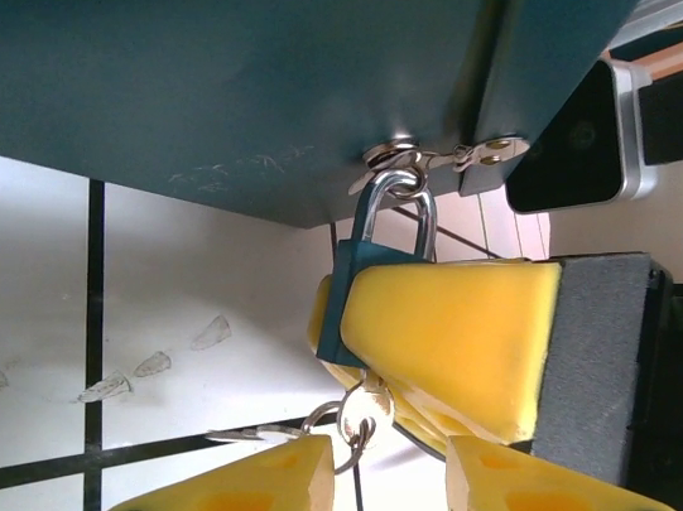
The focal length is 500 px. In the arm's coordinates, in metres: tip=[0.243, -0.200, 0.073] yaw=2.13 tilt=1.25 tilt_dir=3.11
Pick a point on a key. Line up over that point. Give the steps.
Key: at (360, 406)
Where the gripper would land: (166, 471)
Gap right in the picture ≈ 0.002 m
Gap up in the picture ≈ 0.011 m
Picture right, in the arm's axes = (cos(yaw), sin(yaw)) = (cos(2.13), sin(2.13)) = (-0.531, 0.848)
Picture up, in the arm's axes = (-sin(yaw), cos(yaw)) = (-0.848, -0.531)
Move = gap right × picture right + gap up × picture up = 0.002 × (-0.531, 0.848) + 0.011 × (-0.848, -0.531) = (-0.010, -0.004) m
Target = tip + move = (0.243, -0.200) + (-0.010, -0.004) = (0.233, -0.204) m
Length of the move = √((-0.010)² + (-0.004)²) = 0.011 m
Lined up already (within 0.02 m)? 0.011 < 0.02, so yes
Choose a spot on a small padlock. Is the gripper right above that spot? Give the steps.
Small padlock: at (338, 304)
Where the gripper would land: (166, 471)
Gap right in the picture ≈ -0.014 m, ignoring height (the point only appears right of the landing spot because of the viewpoint)
Gap up in the picture ≈ 0.027 m
Picture right, in the arm's axes = (cos(yaw), sin(yaw)) = (cos(2.13), sin(2.13)) = (-0.531, 0.848)
Picture up, in the arm's axes = (-sin(yaw), cos(yaw)) = (-0.848, -0.531)
Move = gap right × picture right + gap up × picture up = -0.014 × (-0.531, 0.848) + 0.027 × (-0.848, -0.531) = (-0.015, -0.026) m
Target = tip + move = (0.243, -0.200) + (-0.015, -0.026) = (0.228, -0.226) m
Length of the move = √((-0.015)² + (-0.026)²) = 0.030 m
Lined up (within 0.02 m)? 0.030 ≥ 0.02, so no
